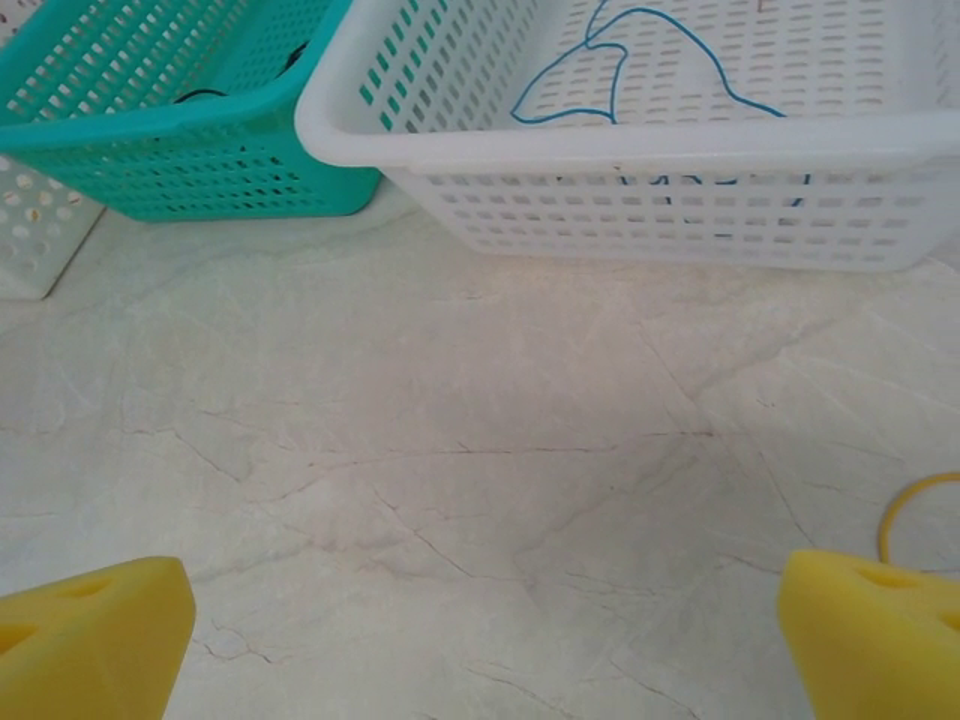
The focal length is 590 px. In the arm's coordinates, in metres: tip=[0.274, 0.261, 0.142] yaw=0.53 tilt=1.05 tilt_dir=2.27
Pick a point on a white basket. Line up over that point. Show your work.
White basket: pixel (848, 183)
Spot straight below the gripper: (590, 664)
Offset right in the image ≈ 0.100 m
Offset up in the image ≈ 0.117 m
Image right, in the arm's axes = (cos(yaw), sin(yaw)) = (cos(0.53), sin(0.53)) = (0.863, 0.506)
Image up, in the arm's axes = (-sin(yaw), cos(yaw)) = (-0.506, 0.863)
Move = offset right · image right + offset up · image up = 0.100 · (0.863, 0.506) + 0.117 · (-0.506, 0.863) = (0.027, 0.152) m
Target = tip + move = (0.274, 0.261) + (0.027, 0.152) = (0.301, 0.413) m
Distance to move = √(0.027² + 0.152²) = 0.154 m
Already lined up (within 0.02 m)? 0.154 ≥ 0.02, so no
